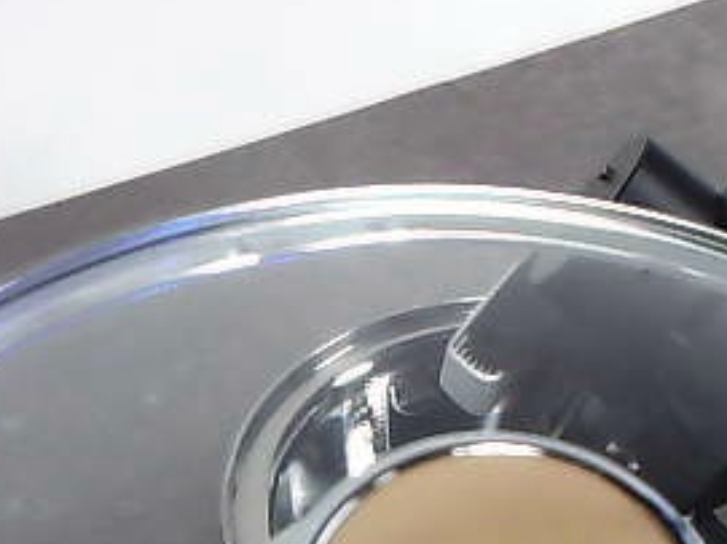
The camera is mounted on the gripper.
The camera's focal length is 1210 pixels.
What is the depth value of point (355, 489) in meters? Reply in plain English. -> The camera's distance to point (355, 489) comes out to 0.114 m.
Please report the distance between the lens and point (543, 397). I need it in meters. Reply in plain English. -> From the viewpoint of this photo, point (543, 397) is 0.203 m away.
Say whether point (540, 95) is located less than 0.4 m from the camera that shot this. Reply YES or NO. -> NO
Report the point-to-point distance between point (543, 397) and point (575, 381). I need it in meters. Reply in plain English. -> Measured point to point, point (543, 397) and point (575, 381) are 0.006 m apart.
